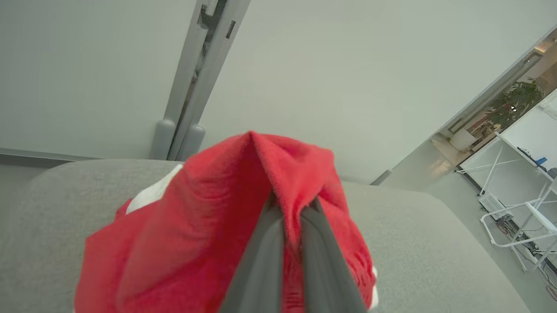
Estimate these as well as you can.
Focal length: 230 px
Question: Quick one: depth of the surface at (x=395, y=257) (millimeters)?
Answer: 379 mm.

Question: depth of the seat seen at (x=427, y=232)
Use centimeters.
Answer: 51.3 cm.

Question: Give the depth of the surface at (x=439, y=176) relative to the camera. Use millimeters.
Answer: 2656 mm.

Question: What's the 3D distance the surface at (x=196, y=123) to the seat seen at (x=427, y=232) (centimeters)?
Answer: 61.6 cm.

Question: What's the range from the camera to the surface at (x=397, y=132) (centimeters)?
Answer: 89.8 cm.

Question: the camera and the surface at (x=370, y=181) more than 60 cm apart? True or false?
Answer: True.

